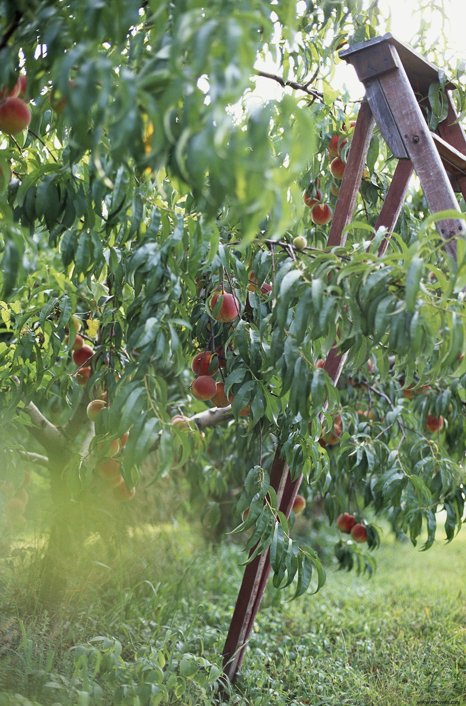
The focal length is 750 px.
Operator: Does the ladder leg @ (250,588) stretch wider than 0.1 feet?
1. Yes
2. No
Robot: 1
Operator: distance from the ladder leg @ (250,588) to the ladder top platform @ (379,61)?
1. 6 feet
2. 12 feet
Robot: 1
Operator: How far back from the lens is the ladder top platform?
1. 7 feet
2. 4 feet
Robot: 1
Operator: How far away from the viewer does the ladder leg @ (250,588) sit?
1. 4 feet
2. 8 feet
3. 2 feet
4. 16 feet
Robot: 2
